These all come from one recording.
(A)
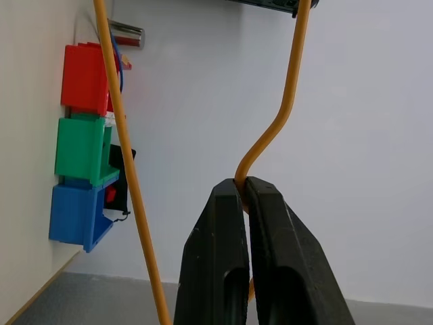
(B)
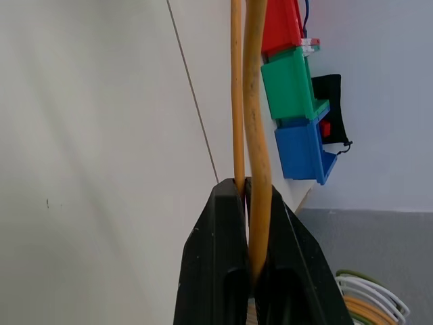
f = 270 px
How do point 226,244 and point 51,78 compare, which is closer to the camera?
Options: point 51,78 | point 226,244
point 226,244
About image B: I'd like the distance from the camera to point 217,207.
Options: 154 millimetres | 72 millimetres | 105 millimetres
72 millimetres
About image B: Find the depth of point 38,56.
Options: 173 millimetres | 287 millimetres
173 millimetres
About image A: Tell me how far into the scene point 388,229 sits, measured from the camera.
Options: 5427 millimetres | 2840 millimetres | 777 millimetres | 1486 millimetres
777 millimetres
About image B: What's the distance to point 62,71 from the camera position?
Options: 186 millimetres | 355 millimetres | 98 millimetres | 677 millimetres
186 millimetres
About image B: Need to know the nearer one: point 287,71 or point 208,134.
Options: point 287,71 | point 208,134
point 208,134
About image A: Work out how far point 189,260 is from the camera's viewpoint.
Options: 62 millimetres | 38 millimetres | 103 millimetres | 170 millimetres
62 millimetres
